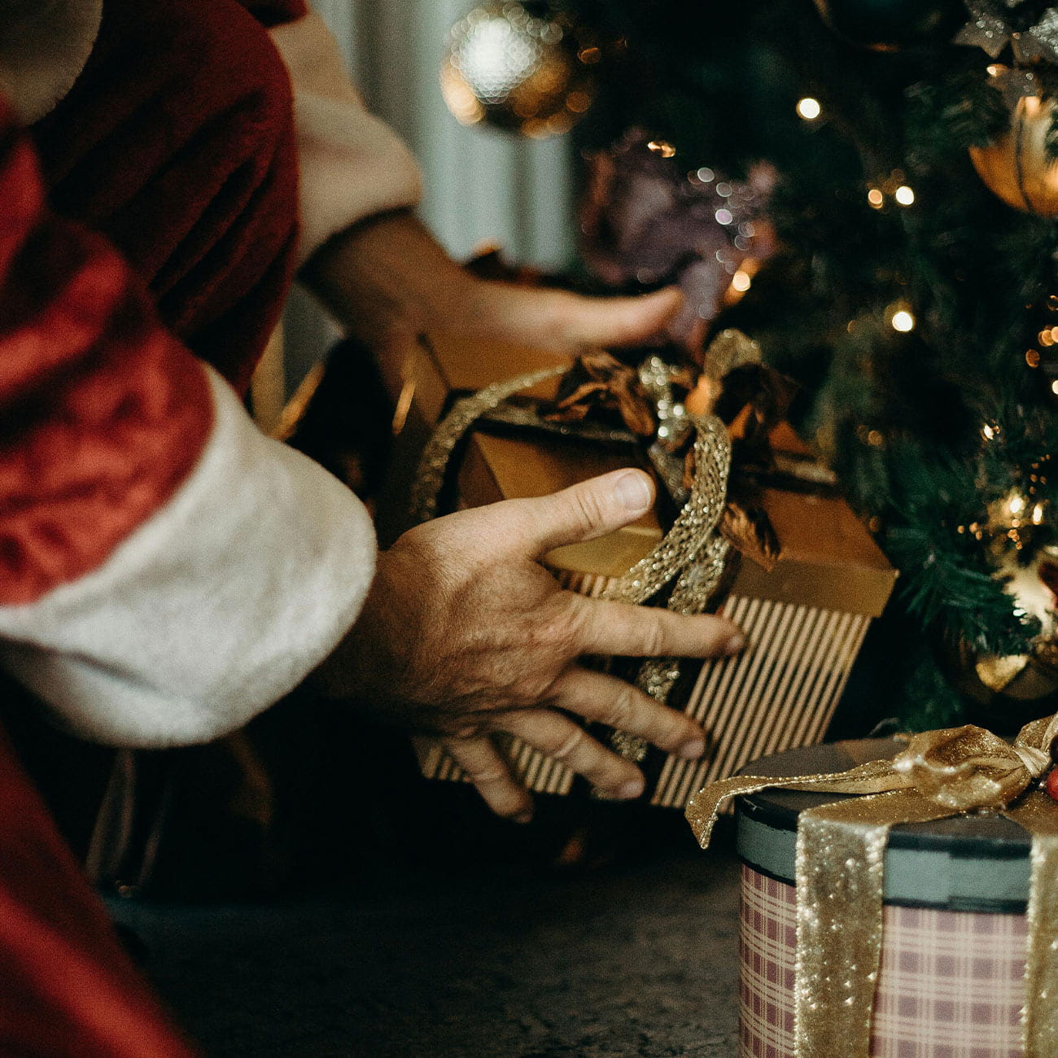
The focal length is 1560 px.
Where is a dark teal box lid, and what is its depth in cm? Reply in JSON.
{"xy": [911, 849], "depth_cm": 61.7}
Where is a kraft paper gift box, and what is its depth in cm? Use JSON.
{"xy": [760, 601], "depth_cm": 79.3}
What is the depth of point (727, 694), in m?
0.817
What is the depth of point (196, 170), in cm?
77.1
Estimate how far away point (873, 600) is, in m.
0.798
